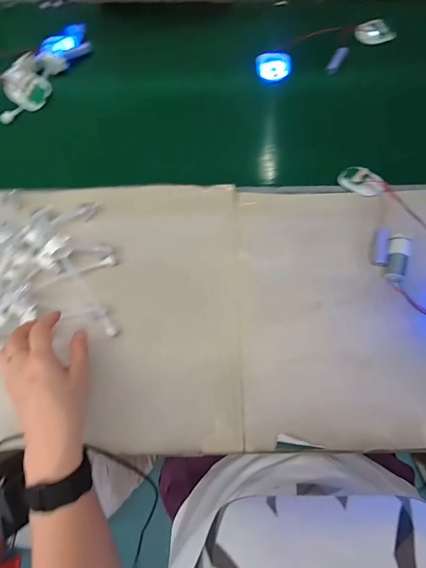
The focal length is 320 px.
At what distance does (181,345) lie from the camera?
0.441 metres

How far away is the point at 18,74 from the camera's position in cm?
51.4

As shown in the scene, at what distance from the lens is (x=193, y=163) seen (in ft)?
2.507

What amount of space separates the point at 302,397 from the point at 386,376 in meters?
0.104

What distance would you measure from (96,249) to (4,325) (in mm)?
140

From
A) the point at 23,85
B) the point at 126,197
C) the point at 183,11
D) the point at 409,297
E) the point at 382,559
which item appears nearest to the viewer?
the point at 382,559

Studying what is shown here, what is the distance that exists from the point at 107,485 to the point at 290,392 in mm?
611

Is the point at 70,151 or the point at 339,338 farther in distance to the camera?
the point at 70,151

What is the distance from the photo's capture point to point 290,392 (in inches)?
16.36

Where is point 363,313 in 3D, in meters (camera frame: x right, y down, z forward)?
(0.195, 0.039, 0.422)

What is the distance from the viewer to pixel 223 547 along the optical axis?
0.672ft

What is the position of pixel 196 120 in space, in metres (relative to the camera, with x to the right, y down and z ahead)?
(-0.036, -0.368, 0.732)

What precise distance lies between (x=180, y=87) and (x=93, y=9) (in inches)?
7.94

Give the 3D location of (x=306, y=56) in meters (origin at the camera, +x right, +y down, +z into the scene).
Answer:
(0.181, -0.440, 0.628)

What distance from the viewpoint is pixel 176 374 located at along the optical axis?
1.414ft

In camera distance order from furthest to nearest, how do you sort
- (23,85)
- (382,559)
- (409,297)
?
(23,85)
(409,297)
(382,559)

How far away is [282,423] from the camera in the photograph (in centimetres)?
39.5

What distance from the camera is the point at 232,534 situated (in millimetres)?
211

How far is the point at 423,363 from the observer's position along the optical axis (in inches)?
15.79

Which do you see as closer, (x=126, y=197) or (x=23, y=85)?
(x=126, y=197)

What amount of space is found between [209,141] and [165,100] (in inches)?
4.96

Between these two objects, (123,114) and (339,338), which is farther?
(123,114)

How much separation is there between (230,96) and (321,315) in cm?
53.8
